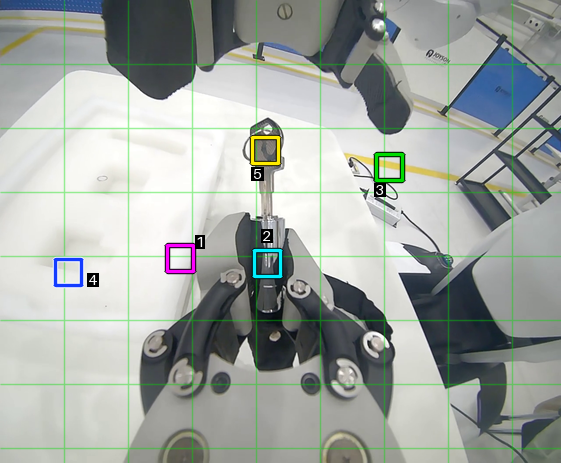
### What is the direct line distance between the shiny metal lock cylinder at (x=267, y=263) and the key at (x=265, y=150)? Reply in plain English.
About 0.064 m.

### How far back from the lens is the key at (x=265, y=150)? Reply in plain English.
It's roughly 0.119 m from the lens.

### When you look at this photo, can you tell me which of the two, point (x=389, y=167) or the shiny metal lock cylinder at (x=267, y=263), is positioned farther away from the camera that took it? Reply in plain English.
point (x=389, y=167)

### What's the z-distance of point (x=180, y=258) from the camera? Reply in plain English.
I'd say 0.199 m.

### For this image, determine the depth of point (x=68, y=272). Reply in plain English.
Estimated at 0.167 m.

